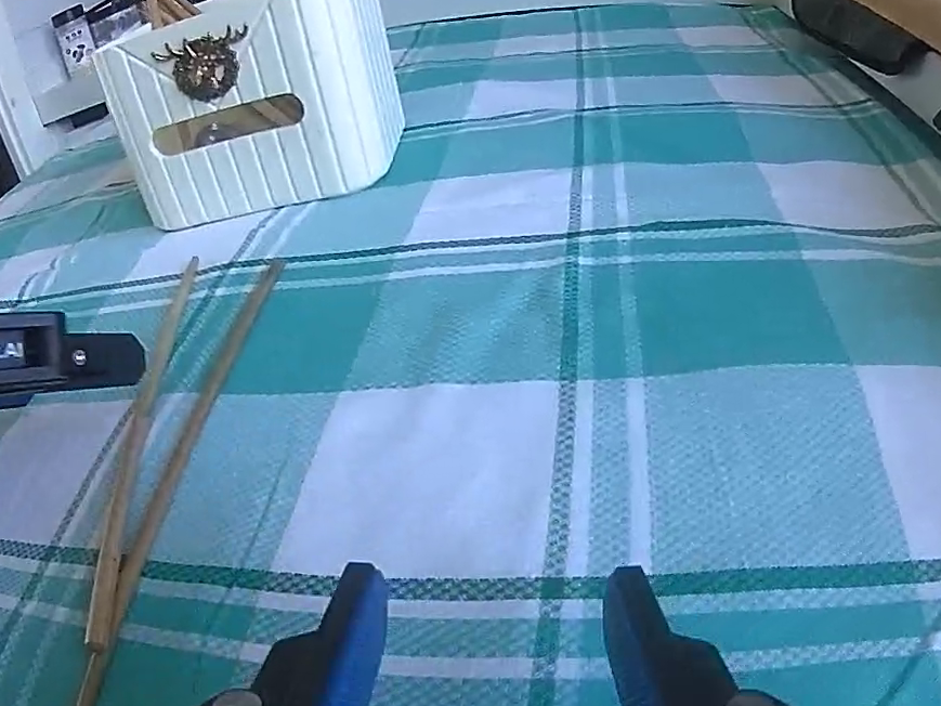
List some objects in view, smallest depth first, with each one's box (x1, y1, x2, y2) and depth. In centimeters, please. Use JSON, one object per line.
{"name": "wooden chopstick", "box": [84, 258, 198, 650], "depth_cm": 17.0}
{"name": "seasoning bottle", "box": [52, 3, 95, 75], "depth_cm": 74.8}

